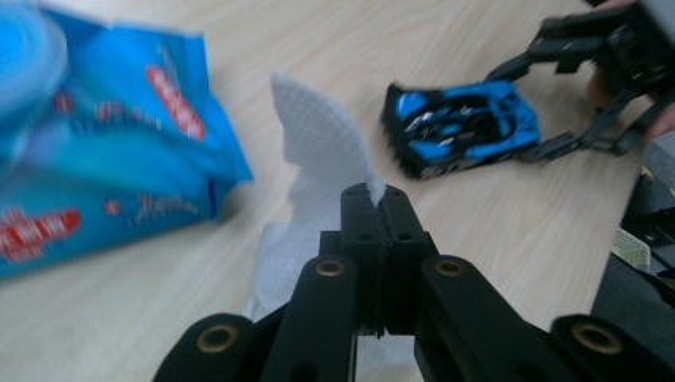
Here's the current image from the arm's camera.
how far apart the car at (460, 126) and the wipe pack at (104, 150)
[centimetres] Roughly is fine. around 22 cm
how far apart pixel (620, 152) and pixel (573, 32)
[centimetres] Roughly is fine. around 10 cm
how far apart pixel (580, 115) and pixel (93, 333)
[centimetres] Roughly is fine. around 43 cm
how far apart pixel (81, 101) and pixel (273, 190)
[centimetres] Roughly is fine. around 11 cm
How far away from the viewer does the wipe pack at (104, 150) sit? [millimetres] around 153 mm
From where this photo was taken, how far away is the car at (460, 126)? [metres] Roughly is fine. around 0.25 m
